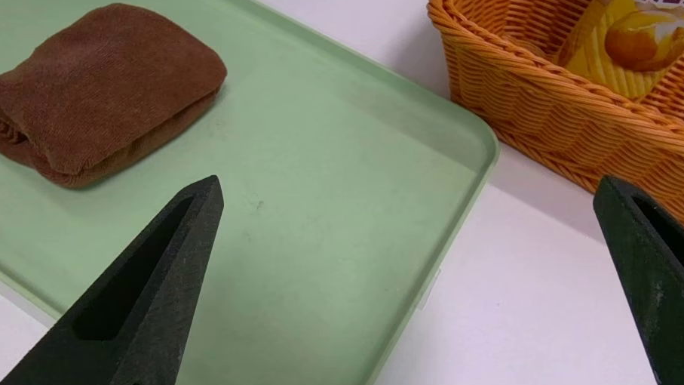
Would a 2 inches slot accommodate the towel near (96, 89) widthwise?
no
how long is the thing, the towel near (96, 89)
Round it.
It's about 5 inches long.
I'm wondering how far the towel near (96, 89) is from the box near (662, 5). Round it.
The distance is about 12 inches.
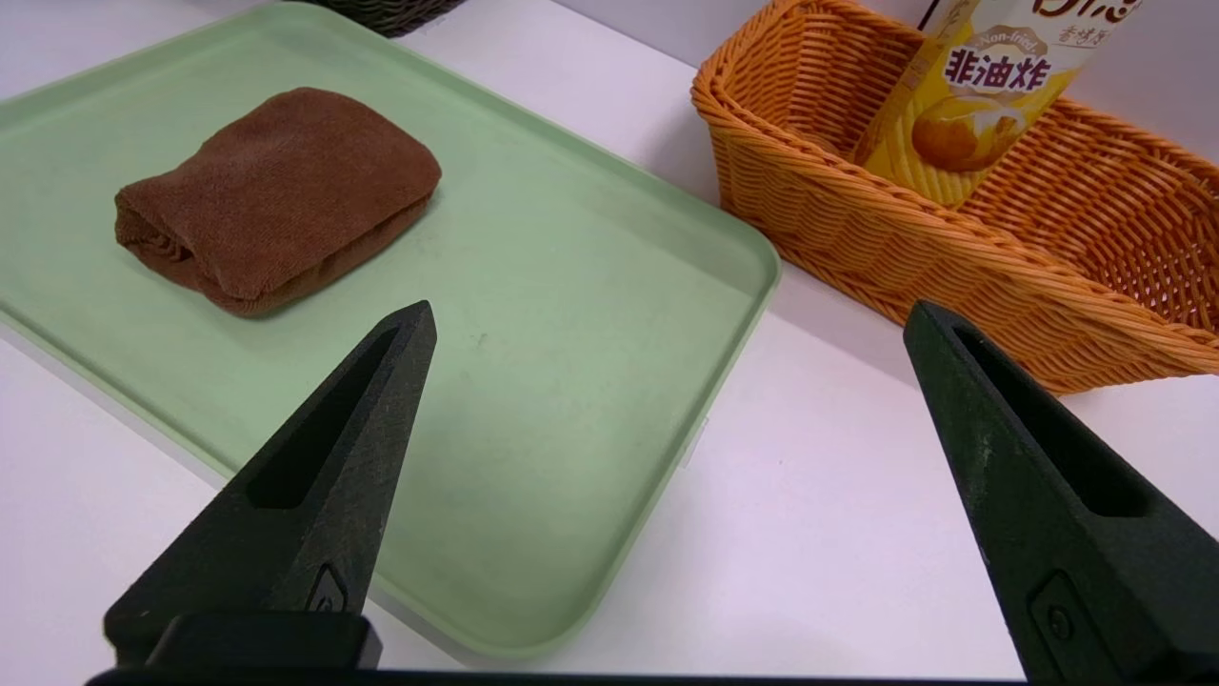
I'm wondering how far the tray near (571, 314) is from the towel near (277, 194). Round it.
The distance is about 5 inches.
